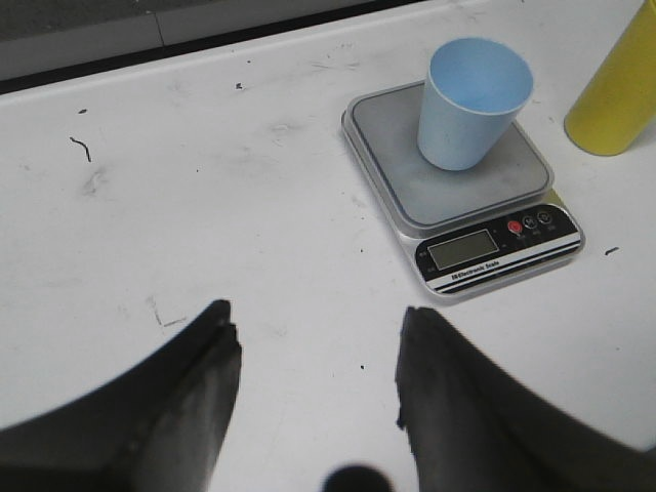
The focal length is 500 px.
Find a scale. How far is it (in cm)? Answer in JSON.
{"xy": [482, 228], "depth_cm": 41.1}
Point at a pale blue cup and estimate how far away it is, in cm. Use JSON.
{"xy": [479, 82], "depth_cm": 39.8}
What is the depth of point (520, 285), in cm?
41.1
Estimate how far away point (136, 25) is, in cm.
48.4
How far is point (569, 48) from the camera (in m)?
0.565
